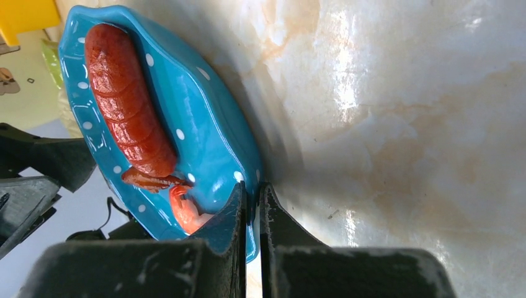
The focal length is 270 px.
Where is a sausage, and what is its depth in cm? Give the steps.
Position in the image: (117, 83)
Endpoints: (96, 25), (155, 177)
Span in pixels = sqrt((155 - 96)**2 + (177 - 25)**2) = 163 px
True span ~ 9.7 cm
Depth = focal length * true span / span in pixels = 270 * 9.7 / 163 = 16.1 cm
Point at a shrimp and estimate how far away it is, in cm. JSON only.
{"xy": [190, 220], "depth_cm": 20.2}
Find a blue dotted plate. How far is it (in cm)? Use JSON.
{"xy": [201, 118], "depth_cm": 15.2}
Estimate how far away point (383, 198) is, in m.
0.103
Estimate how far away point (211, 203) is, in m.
0.188
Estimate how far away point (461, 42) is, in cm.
6.5
